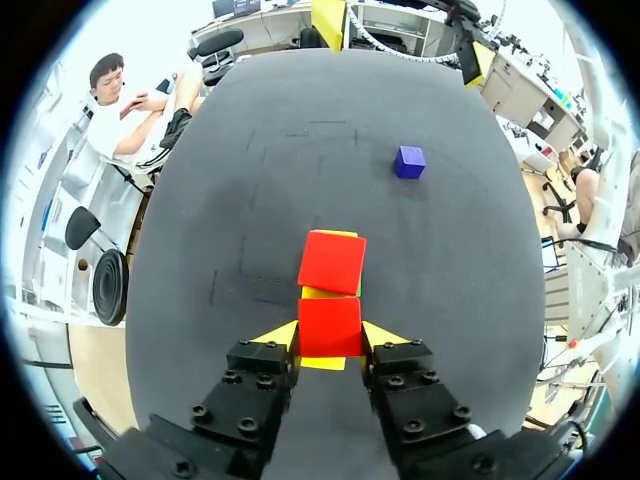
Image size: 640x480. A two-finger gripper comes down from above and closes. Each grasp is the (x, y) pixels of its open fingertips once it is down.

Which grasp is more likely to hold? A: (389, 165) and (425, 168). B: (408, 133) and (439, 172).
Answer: A

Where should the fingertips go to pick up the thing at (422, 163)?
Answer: [[381, 165], [430, 164]]

